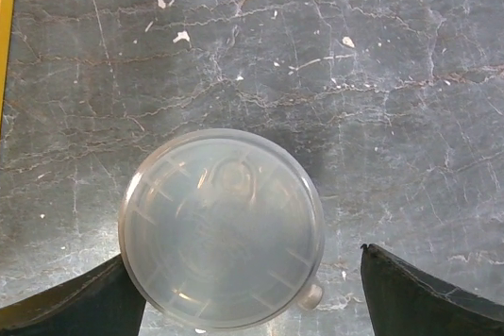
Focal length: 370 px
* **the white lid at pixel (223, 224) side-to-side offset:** Left by 0.010 m
